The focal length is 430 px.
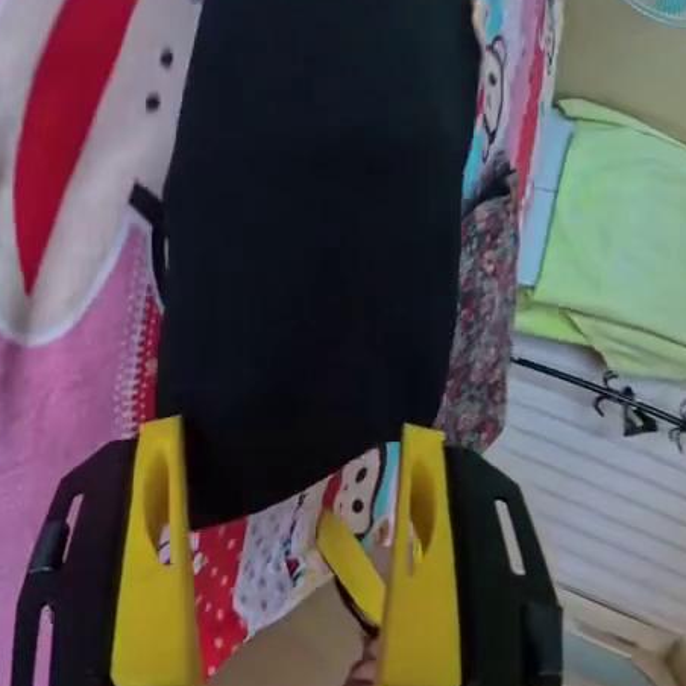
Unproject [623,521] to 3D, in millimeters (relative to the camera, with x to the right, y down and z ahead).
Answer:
(1505, 852, 1863)

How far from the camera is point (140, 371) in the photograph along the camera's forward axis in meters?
0.163

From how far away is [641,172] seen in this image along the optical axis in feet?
4.753

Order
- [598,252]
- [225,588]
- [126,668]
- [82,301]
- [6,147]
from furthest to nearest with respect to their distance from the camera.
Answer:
[598,252]
[225,588]
[82,301]
[6,147]
[126,668]

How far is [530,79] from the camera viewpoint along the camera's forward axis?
0.700m

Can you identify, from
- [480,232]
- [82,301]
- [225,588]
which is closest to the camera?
[82,301]

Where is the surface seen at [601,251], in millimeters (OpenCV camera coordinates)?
(1030, -402, 1561)

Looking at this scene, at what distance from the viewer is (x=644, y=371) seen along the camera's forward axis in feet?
5.448

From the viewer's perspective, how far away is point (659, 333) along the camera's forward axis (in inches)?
59.71

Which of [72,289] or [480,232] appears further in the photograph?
[480,232]

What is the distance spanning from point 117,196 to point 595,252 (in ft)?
6.001

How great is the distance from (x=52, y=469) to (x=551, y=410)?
2.196 m

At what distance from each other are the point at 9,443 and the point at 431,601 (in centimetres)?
13.9

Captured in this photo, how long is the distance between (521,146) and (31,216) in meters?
0.807

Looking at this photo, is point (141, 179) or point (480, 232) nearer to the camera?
point (141, 179)

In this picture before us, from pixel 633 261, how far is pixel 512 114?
1.251 metres

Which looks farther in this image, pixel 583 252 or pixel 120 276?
pixel 583 252

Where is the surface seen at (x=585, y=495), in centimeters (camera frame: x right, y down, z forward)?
(128.0, 72.9, 194.3)

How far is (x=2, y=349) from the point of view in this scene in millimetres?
109

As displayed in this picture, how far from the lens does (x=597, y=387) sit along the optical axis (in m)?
1.833

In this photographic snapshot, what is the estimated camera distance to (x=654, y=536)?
1788 mm

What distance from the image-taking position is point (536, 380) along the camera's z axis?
2000mm

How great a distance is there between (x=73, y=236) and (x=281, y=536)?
26.1 cm
